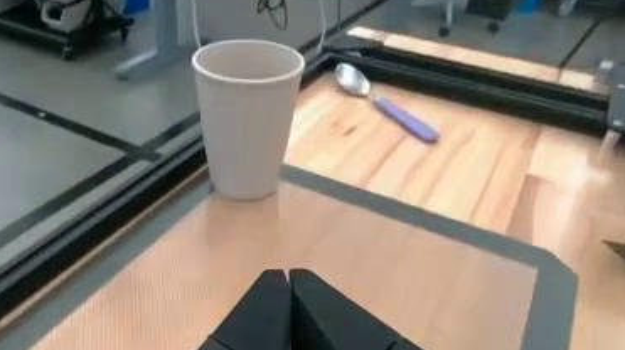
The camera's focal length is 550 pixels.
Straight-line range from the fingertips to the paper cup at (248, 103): 28.9 centimeters.
